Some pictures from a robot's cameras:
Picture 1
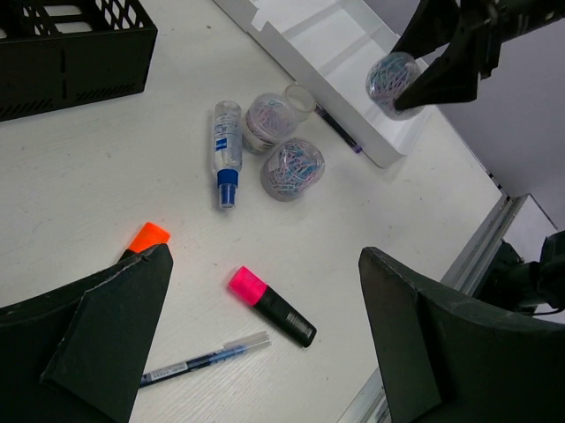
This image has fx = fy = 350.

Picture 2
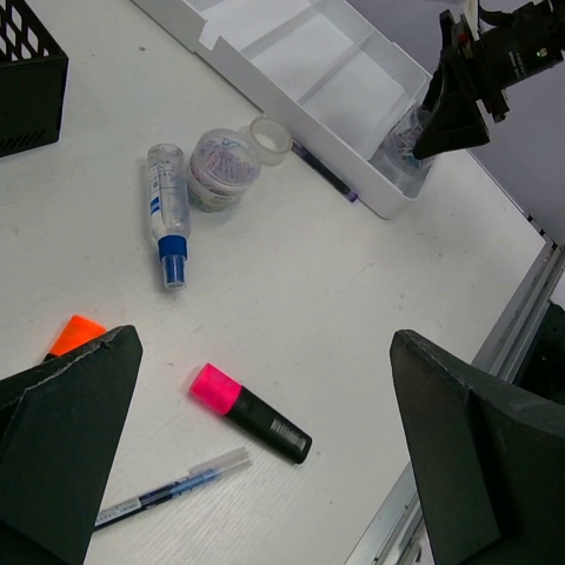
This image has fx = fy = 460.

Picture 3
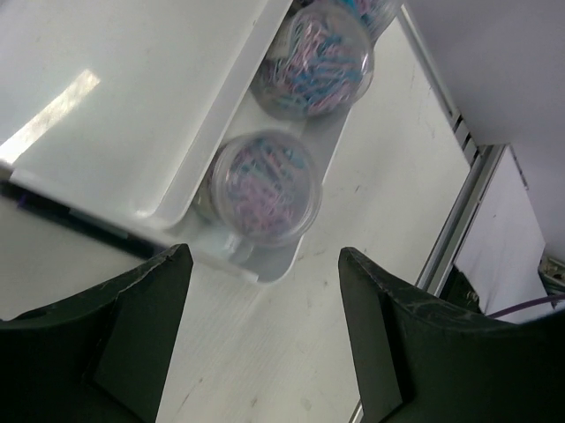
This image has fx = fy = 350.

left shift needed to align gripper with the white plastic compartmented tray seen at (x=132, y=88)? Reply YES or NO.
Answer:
YES
